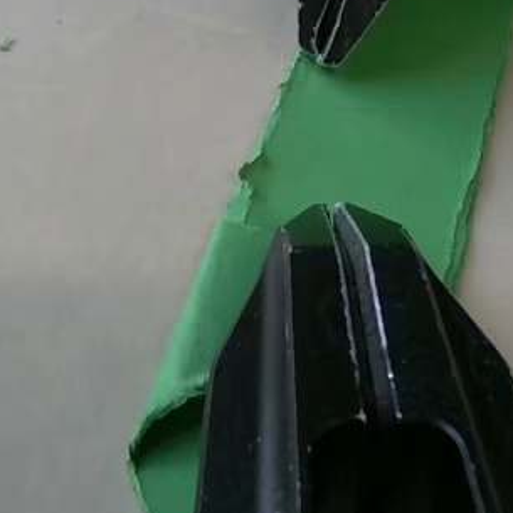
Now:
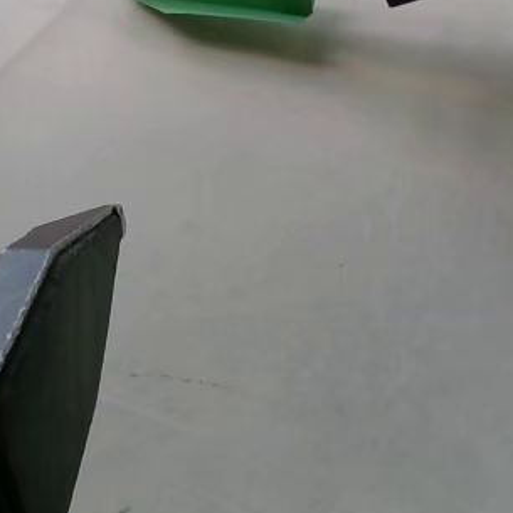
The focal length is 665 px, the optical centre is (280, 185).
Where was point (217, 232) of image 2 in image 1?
out of view
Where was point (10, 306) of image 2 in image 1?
on the gripper
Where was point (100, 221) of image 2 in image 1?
on the gripper
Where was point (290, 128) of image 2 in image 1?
out of view
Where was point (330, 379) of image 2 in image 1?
out of view
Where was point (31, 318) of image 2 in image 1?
on the gripper
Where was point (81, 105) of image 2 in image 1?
out of view
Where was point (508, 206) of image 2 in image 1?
out of view
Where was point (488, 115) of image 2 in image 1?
out of view
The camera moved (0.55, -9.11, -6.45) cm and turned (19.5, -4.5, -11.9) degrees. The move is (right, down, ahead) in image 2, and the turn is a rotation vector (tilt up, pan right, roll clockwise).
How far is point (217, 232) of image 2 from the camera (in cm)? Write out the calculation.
In image 1: out of view, so can't triangulate
Depth by eye ≈ 28.3 cm
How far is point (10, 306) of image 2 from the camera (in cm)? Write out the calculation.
In image 1: it moves with the camera, so can't triangulate
Depth by eye ≈ 6.9 cm
